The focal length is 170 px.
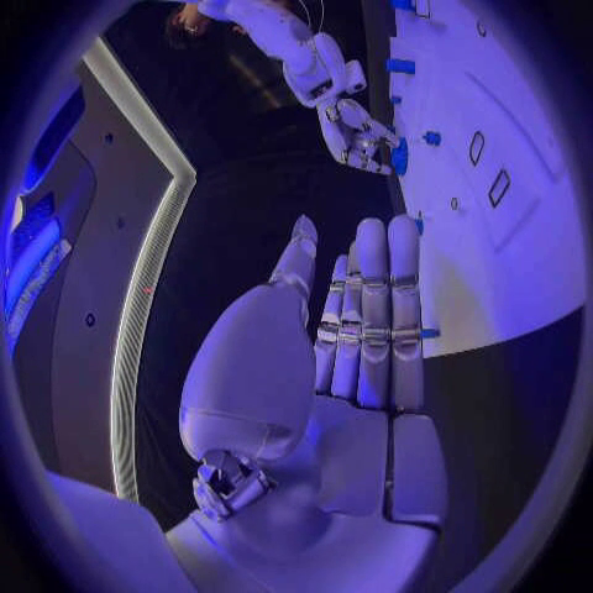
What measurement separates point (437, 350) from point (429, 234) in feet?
0.411

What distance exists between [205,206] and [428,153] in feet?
5.309

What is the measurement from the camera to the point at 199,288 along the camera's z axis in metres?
1.036

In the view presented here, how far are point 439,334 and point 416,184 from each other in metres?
0.175

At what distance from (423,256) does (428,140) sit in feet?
0.433

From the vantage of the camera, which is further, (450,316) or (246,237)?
(246,237)

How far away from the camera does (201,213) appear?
4.227ft

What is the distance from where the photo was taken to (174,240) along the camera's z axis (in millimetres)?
1302

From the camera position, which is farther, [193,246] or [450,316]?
[193,246]

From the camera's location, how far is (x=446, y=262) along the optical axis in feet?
0.491

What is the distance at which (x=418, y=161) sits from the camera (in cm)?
17.4

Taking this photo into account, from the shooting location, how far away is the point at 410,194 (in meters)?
0.220

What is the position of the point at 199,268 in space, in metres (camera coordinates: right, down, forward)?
(-0.727, -0.161, 1.087)

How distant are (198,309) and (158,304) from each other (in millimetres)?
540

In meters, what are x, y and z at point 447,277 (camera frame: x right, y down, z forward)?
(0.172, -0.018, 0.150)

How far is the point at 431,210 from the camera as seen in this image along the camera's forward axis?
16.7 cm

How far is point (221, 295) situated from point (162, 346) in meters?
0.641

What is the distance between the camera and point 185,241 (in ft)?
4.046

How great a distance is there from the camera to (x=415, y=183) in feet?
0.644

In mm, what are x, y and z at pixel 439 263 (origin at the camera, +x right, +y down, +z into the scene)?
(175, -33, 166)
